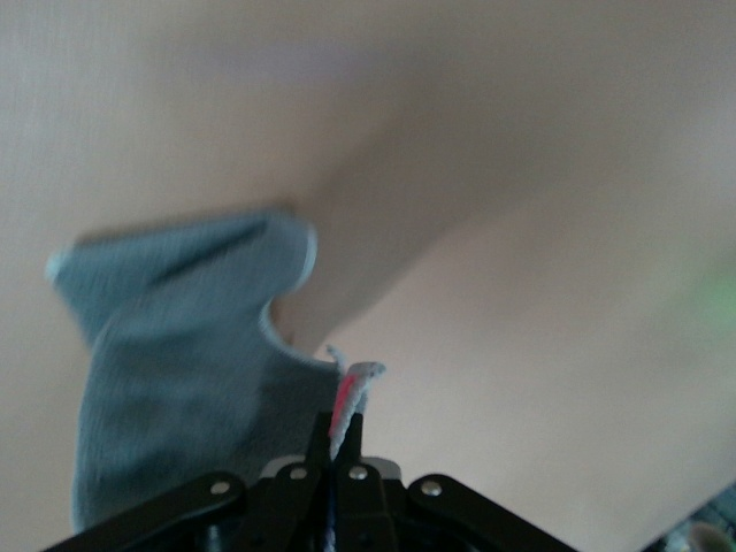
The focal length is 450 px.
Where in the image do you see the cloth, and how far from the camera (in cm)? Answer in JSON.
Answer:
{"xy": [173, 358], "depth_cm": 21.9}

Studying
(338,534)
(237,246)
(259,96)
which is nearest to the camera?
(338,534)

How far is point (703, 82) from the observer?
25.4 cm

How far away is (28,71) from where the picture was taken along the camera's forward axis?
0.16 m

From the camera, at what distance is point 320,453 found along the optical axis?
5.10 inches

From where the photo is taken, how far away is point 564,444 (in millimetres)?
380

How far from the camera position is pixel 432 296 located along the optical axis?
10.46 inches

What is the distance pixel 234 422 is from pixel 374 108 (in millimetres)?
165

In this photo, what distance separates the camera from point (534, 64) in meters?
0.22

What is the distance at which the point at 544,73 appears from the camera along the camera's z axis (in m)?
0.22

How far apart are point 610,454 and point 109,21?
1.587 feet

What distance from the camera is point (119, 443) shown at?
208 millimetres

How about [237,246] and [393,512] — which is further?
[237,246]

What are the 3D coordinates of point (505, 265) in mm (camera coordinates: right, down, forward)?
(82, -8, 271)

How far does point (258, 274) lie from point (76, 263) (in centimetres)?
7.8

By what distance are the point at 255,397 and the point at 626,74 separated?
0.26 metres

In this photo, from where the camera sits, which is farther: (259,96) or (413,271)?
(413,271)

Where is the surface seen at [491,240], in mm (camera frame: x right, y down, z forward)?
(71, -22, 260)
